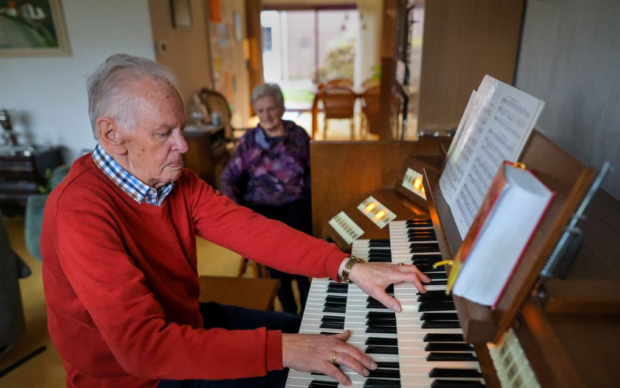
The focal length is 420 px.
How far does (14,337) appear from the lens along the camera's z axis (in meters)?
2.07

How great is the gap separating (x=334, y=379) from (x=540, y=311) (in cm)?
50

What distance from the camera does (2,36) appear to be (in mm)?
3758

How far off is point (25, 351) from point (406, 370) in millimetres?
2217

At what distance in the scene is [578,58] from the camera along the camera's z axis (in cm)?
145

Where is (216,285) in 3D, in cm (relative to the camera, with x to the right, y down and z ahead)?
(-44, 43, 194)

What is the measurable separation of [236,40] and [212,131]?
338cm

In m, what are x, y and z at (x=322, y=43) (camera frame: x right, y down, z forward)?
(0.31, -3.73, 10.32)

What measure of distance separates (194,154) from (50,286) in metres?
3.03

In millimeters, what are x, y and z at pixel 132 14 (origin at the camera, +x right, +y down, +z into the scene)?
(-1538, -1553, 3596)

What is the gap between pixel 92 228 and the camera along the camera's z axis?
0.98 meters

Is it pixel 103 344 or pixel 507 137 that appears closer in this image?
pixel 507 137

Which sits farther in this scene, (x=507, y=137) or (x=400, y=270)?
(x=400, y=270)

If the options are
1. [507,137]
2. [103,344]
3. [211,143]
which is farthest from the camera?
[211,143]

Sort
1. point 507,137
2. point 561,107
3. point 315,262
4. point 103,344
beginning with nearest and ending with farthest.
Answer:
point 507,137, point 103,344, point 315,262, point 561,107

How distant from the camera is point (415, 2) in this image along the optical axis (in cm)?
282

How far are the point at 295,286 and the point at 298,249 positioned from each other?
1.60 meters

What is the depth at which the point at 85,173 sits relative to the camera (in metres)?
1.09

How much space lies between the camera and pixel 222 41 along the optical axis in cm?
592

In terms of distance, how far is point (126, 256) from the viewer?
39.1 inches

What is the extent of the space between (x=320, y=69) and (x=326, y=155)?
9194 millimetres

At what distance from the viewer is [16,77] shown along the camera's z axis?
390cm
